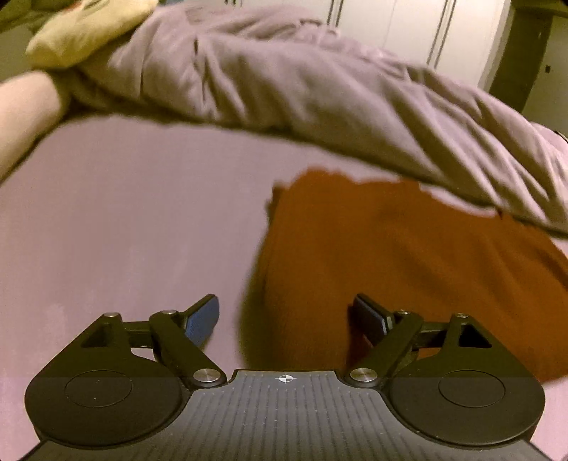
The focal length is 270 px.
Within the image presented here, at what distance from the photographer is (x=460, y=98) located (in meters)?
0.330

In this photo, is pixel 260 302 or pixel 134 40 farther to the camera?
pixel 134 40

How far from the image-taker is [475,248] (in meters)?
0.250

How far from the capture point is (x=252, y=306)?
184 millimetres

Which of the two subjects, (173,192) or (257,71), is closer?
(173,192)

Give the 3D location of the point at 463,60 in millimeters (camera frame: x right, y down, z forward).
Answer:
(1379, -1349, 1361)

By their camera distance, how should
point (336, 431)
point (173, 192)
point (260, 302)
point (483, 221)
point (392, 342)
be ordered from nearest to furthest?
point (336, 431) < point (392, 342) < point (260, 302) < point (173, 192) < point (483, 221)

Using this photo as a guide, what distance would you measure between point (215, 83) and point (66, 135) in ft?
0.901

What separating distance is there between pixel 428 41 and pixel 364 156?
1.919 metres

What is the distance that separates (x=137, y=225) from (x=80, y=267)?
6.7cm

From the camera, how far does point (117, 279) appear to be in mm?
176

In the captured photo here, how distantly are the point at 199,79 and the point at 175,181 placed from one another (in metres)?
0.179

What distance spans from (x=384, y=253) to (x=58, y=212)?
32.8 centimetres

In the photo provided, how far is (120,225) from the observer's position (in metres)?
0.212

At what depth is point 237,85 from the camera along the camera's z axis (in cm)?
33.0

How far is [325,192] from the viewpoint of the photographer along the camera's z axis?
9.86 inches

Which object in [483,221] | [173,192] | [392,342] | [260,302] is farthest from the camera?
[483,221]

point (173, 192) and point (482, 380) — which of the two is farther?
point (173, 192)

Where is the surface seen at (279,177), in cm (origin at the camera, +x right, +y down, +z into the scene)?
(-0.6, -6.5, 29.4)

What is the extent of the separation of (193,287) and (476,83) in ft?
7.858

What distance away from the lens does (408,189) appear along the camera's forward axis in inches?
11.63

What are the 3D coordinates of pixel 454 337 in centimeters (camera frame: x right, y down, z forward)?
(5.8, 3.5, 7.3)

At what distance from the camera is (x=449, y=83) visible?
33.6 centimetres
